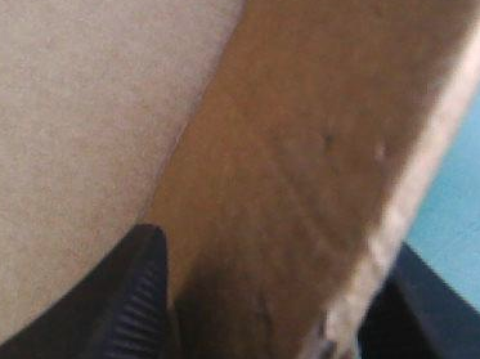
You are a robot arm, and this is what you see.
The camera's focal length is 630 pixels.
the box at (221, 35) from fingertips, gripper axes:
Left: 1 cm / up: 3 cm / forward: 6 cm
